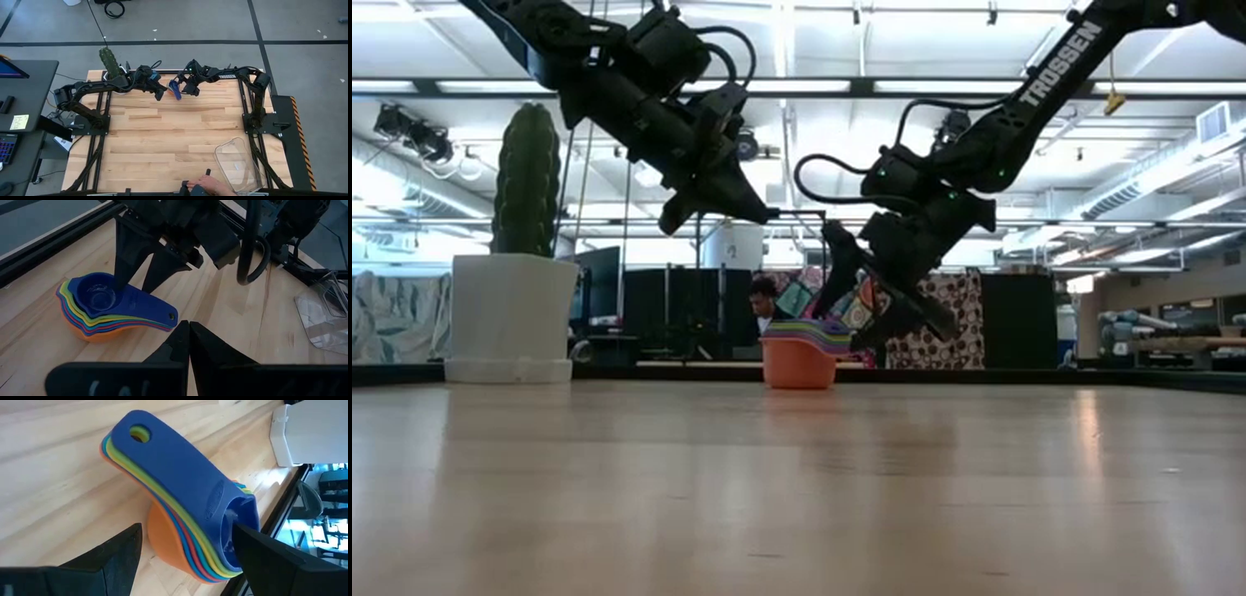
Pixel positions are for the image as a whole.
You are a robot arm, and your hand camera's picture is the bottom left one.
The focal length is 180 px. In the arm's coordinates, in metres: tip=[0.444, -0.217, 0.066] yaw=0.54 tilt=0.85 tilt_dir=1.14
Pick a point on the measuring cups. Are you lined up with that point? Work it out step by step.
Measuring cups: at (185, 509)
Where the gripper would land if lowered vertically: (188, 528)
Gap right in the picture ≈ -0.014 m
Gap up in the picture ≈ 0.012 m
Picture right, in the arm's axes = (cos(yaw), sin(yaw)) = (cos(0.54), sin(0.54)) = (0.858, 0.514)
Picture up, in the arm's axes = (-sin(yaw), cos(yaw)) = (-0.514, 0.858)
Move = gap right · picture right + gap up · picture up = -0.014 · (0.858, 0.514) + 0.012 · (-0.514, 0.858) = (-0.018, 0.003) m
Target = tip + move = (0.444, -0.217) + (-0.018, 0.003) = (0.426, -0.214) m
Distance to move = √((-0.018)² + 0.003²) = 0.018 m
Lined up (within 0.02 m)? 0.018 < 0.02, so yes
